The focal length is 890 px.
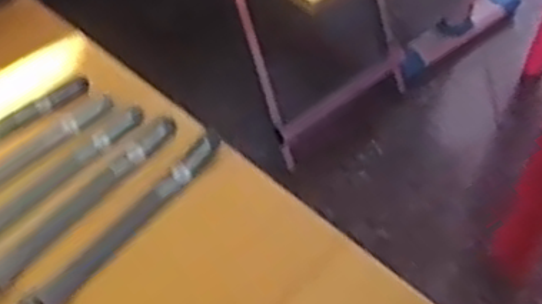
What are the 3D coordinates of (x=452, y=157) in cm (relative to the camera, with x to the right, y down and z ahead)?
(29.1, 0.8, 145.6)

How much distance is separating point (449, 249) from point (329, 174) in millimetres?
205

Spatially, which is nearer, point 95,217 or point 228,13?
point 95,217

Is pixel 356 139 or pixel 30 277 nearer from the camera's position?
pixel 30 277

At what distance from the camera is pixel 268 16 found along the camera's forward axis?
4.585 feet

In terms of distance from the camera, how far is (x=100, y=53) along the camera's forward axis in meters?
0.717

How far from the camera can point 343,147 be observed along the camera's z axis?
1384mm

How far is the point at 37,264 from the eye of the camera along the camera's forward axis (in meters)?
0.585

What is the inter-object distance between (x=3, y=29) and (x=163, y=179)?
0.212 m

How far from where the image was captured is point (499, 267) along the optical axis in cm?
130.9

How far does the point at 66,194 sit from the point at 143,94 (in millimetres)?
125

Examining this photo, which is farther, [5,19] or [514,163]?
[514,163]

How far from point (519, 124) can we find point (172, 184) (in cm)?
102.6

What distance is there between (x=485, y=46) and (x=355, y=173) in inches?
16.22

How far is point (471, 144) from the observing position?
4.883 ft

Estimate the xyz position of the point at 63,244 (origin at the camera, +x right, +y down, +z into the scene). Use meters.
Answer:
(-0.141, 0.063, 0.597)

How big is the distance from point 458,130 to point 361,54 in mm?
209

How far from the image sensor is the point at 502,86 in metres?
1.570

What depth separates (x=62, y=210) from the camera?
1.995 feet

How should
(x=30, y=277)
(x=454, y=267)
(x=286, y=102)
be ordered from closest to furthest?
(x=30, y=277) < (x=454, y=267) < (x=286, y=102)

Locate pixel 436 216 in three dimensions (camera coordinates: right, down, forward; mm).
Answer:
(248, 96, 1366)

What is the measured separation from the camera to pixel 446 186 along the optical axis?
142.2 cm

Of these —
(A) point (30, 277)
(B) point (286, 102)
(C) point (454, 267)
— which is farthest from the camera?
(B) point (286, 102)
